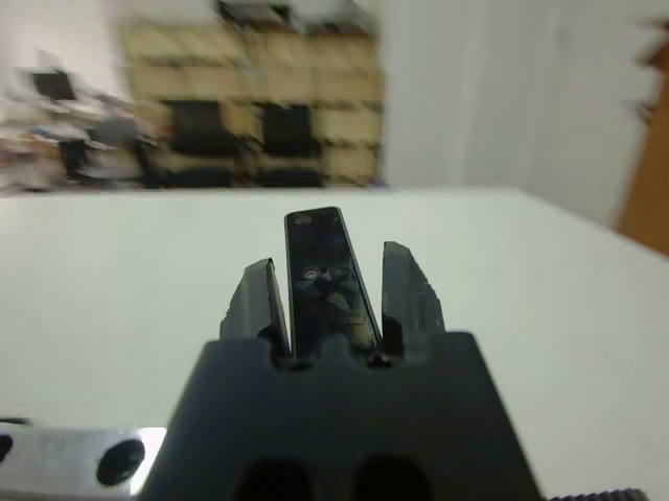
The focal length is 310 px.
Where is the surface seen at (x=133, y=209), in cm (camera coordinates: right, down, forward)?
(-35.2, -9.7, 51.4)

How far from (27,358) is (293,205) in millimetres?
411

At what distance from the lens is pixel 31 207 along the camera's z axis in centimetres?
51.5

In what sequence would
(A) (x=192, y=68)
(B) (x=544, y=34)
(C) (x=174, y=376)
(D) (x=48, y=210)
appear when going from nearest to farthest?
1. (C) (x=174, y=376)
2. (D) (x=48, y=210)
3. (B) (x=544, y=34)
4. (A) (x=192, y=68)

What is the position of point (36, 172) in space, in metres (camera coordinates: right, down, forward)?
(-2.813, -0.866, 2.741)

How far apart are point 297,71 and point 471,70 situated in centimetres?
128.6

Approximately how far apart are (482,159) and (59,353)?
271.1 centimetres

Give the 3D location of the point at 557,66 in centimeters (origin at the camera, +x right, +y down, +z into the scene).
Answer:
(143.7, -136.9, 206.9)

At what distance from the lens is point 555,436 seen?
18.2 cm

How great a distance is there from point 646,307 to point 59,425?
48.7 centimetres

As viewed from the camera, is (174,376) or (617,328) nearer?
(174,376)

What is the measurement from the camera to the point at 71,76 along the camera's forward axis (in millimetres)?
2573

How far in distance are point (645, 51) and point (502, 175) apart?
3.508ft

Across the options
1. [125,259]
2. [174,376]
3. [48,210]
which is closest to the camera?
[174,376]

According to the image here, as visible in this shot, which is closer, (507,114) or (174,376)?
(174,376)

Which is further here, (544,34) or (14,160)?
(14,160)

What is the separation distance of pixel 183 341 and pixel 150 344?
0.024m

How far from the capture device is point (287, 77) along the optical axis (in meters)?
2.403

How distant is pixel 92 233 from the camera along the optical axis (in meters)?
0.422

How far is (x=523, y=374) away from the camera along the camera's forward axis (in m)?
0.224

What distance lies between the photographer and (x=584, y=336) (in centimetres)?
26.2

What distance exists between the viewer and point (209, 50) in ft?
7.673

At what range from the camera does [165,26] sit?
2.250 metres
